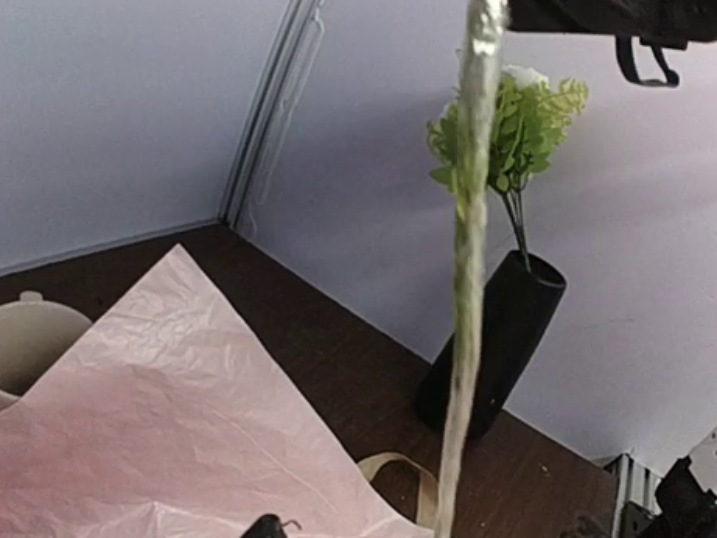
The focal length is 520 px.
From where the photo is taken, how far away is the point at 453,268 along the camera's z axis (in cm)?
70.8

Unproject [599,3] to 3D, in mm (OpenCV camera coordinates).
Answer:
(54, -62, 101)

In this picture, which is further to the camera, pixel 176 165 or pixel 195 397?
pixel 176 165

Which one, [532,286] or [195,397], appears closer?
[195,397]

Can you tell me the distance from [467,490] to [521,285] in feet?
0.718

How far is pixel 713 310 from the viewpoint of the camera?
1.776 ft

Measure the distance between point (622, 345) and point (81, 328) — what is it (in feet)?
1.986

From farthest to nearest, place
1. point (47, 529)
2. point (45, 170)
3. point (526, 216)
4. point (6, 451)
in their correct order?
point (526, 216) → point (45, 170) → point (47, 529) → point (6, 451)

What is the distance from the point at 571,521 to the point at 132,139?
0.698 metres

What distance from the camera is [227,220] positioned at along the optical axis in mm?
871

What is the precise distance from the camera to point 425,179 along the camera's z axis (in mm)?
700

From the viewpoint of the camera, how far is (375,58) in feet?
2.288

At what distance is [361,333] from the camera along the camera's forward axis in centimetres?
69.1

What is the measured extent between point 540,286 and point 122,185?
0.537m

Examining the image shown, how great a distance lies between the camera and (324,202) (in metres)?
0.789

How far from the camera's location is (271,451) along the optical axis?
34.6 cm

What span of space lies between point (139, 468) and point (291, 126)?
59.8cm

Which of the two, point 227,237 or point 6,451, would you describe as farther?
point 227,237

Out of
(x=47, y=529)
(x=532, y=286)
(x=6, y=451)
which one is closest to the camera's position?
(x=6, y=451)

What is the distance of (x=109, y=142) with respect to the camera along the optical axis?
59.4cm

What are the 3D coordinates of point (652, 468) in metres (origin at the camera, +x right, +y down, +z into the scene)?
(0.409, 0.286, 0.620)

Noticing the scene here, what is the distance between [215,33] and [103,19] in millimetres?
180

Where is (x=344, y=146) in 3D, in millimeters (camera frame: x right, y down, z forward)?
(-22, -178, 752)
